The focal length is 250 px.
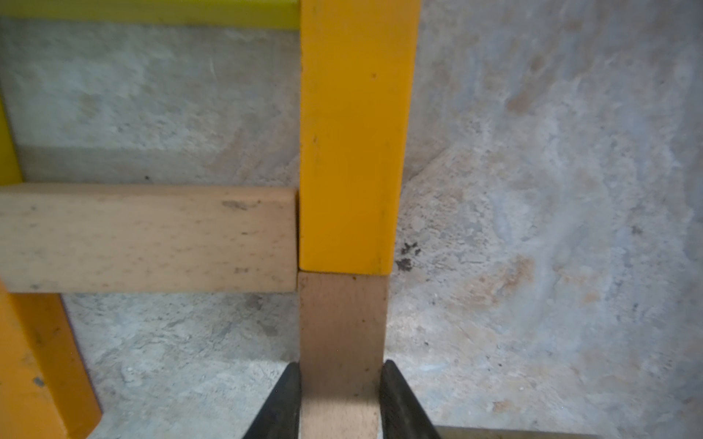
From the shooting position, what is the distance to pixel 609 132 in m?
0.082

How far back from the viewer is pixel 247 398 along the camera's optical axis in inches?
4.14

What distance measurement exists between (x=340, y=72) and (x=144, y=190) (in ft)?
0.205

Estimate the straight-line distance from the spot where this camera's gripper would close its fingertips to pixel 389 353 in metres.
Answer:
0.021

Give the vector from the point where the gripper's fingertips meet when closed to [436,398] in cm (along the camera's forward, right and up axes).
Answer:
(1.5, 4.3, -2.0)

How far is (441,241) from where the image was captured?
0.297ft

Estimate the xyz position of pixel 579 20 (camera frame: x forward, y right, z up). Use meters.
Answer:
(0.073, 0.071, 0.058)

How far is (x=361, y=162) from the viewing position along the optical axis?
68mm

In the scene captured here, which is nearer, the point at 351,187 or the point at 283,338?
the point at 351,187

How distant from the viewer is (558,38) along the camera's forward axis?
7.4 centimetres

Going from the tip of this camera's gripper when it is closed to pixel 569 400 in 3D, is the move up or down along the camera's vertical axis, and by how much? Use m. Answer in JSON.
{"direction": "down", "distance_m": 0.023}

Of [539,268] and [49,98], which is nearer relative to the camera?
[49,98]

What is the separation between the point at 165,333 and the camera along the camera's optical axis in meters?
0.096

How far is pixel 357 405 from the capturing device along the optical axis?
89mm

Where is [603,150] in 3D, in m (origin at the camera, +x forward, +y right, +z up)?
(0.083, 0.089, 0.026)

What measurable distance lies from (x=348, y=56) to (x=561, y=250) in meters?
0.100

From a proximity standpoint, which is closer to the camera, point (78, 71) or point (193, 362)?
point (78, 71)

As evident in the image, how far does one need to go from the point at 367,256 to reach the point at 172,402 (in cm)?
10.5

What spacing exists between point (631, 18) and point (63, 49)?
166mm

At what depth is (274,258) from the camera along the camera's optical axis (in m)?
0.075

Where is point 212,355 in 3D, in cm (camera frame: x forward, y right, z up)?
(9.9, -5.2, -4.7)

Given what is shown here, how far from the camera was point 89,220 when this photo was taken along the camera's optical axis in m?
0.069

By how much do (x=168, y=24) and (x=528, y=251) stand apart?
5.36 inches

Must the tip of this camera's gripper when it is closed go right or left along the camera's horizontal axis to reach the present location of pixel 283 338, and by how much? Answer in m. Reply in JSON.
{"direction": "left", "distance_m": 0.023}
